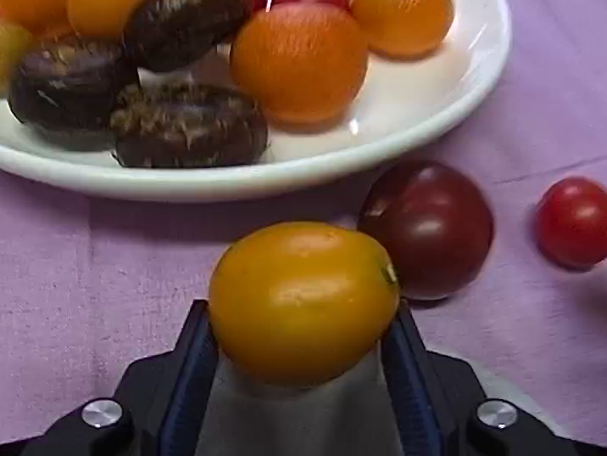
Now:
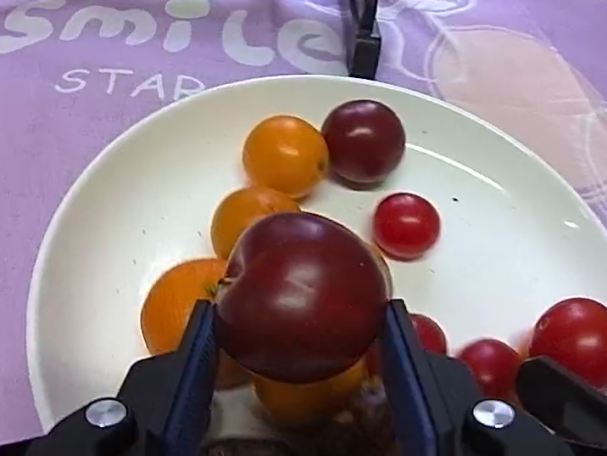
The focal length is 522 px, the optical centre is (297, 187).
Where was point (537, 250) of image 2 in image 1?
out of view
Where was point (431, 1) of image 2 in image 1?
out of view
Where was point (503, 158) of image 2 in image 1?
out of view
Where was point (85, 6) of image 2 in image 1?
out of view
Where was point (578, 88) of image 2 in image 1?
out of view
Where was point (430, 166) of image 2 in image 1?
out of view
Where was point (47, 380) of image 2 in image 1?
out of view
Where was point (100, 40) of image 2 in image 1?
out of view
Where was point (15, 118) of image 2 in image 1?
out of view
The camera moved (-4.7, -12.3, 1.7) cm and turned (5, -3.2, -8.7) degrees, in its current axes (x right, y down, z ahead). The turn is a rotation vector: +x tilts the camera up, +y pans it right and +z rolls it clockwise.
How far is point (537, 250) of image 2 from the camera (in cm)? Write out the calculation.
Same point in image 1: out of view, so can't triangulate
Depth: about 24.7 cm
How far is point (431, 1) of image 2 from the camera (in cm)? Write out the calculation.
Same point in image 1: out of view, so can't triangulate
Depth: about 40.6 cm
